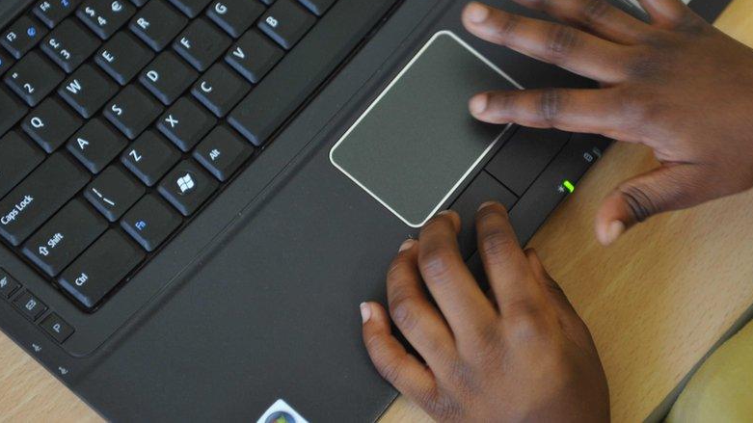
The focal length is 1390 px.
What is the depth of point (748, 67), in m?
0.542
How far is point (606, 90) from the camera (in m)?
0.540
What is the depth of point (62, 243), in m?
0.513
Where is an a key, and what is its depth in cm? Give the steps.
Location: (100, 268)
Edges: (70, 294), (130, 242)
Span in pixels = sqrt((130 - 70)^2 + (294 - 242)^2) = 79 px
Real span: about 2.9 cm
Depth = focal length * real span / span in pixels = 1390 * 2.9 / 79 = 51.0 cm
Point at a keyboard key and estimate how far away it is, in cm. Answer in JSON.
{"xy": [319, 51], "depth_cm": 53.9}
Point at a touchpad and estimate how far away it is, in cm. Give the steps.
Location: (423, 130)
Edges: (377, 199), (475, 51)
Span in pixels = sqrt((475 - 377)^2 + (199 - 51)^2) = 178 px
Real span: about 6.9 cm
Depth = focal length * real span / span in pixels = 1390 * 6.9 / 178 = 53.9 cm
